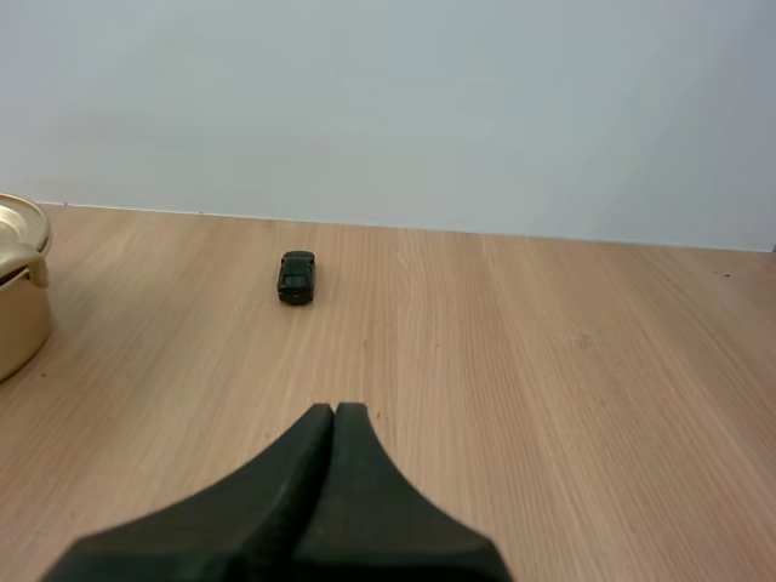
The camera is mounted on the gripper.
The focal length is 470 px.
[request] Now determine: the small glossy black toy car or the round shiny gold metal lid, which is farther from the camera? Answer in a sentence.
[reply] The small glossy black toy car is more distant.
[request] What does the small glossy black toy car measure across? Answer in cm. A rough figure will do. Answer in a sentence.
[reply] I'd estimate 3 centimeters.
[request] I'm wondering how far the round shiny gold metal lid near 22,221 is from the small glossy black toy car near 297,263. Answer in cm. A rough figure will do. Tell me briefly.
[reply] 18 centimeters
